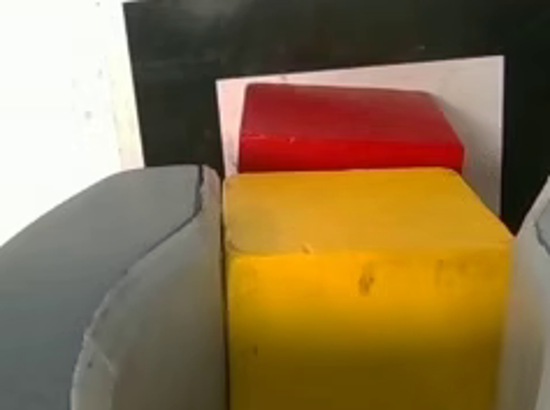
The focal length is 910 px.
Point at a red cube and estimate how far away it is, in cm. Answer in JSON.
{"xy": [351, 128], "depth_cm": 16.6}
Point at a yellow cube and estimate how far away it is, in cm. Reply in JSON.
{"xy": [363, 327], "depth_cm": 11.8}
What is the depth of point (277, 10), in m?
0.190
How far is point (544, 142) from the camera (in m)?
0.198
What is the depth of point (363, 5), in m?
0.189
